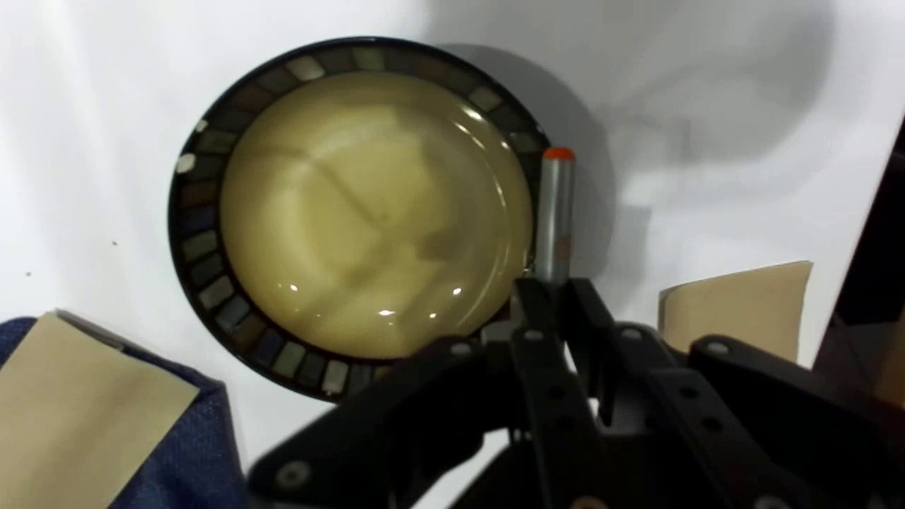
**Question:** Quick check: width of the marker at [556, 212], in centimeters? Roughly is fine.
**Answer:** 1 cm.

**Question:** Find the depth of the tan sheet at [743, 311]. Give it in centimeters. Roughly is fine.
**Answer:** 36 cm.

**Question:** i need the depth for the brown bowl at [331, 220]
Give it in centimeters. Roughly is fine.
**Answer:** 30 cm.

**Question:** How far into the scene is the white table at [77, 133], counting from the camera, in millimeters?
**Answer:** 279 mm.

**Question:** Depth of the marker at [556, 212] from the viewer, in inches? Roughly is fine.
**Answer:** 6 in.

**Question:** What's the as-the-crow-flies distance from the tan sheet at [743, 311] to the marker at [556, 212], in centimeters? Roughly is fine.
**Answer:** 27 cm.

